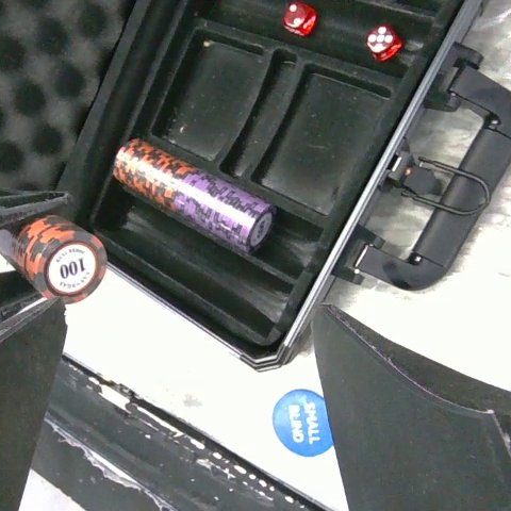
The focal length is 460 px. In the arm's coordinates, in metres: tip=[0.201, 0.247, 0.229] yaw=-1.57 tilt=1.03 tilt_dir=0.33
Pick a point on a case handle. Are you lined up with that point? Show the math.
Case handle: pixel (413, 272)
Spot straight below the gripper: (338, 298)
Error right in the image ~ 0.052 m
Error up in the image ~ 0.018 m
Image right, in the arm's axes = (cos(yaw), sin(yaw)) = (cos(-1.57), sin(-1.57)) = (0.001, -1.000)
Image up, in the arm's axes = (-sin(yaw), cos(yaw)) = (1.000, 0.001)
Move = error right * image right + error up * image up = 0.052 * (0.001, -1.000) + 0.018 * (1.000, 0.001) = (0.018, -0.052) m
Goal = tip + move = (0.201, 0.247) + (0.018, -0.052) = (0.219, 0.195) m
Distance to move = sqrt(0.018**2 + (-0.052)**2) = 0.055 m
Lined up (within 0.02 m)? 0.055 >= 0.02, so no
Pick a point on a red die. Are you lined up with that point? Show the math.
Red die: pixel (294, 21)
Spot straight below the gripper: (338, 298)
Error right in the image ~ -0.022 m
Error up in the image ~ 0.204 m
Image right, in the arm's axes = (cos(yaw), sin(yaw)) = (cos(-1.57), sin(-1.57)) = (0.001, -1.000)
Image up, in the arm's axes = (-sin(yaw), cos(yaw)) = (1.000, 0.001)
Move = error right * image right + error up * image up = -0.022 * (0.001, -1.000) + 0.204 * (1.000, 0.001) = (0.204, 0.022) m
Goal = tip + move = (0.201, 0.247) + (0.204, 0.022) = (0.405, 0.269) m
Distance to move = sqrt(0.204**2 + 0.022**2) = 0.205 m
Lined up (within 0.02 m)? 0.205 >= 0.02, so no
